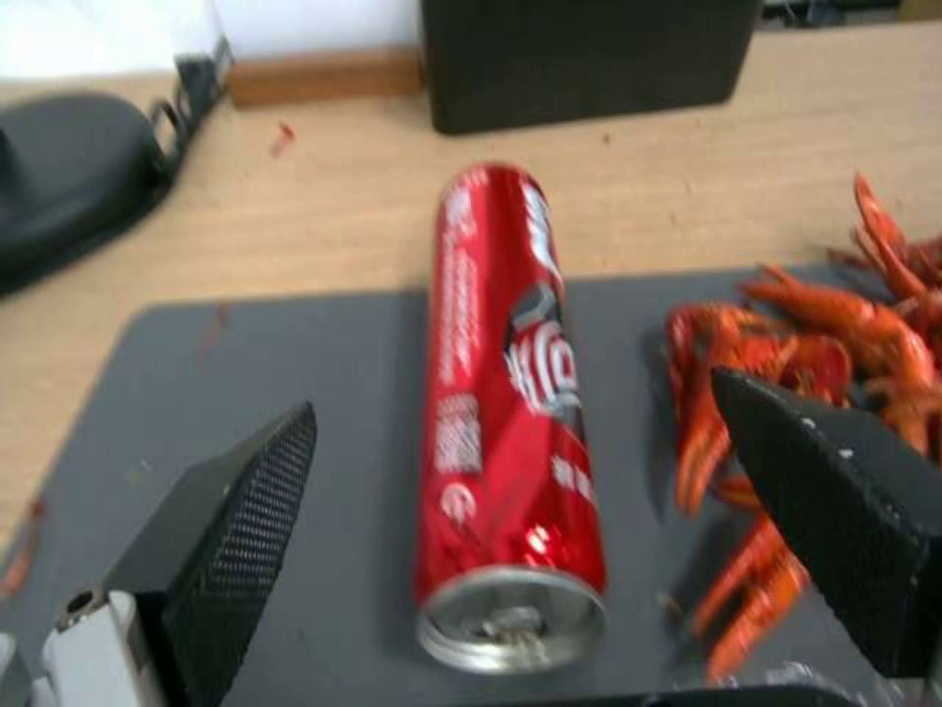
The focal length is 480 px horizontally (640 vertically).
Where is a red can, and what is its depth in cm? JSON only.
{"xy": [511, 563], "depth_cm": 12.6}
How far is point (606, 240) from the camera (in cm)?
27.7
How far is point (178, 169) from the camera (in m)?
0.326
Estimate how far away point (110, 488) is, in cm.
20.0
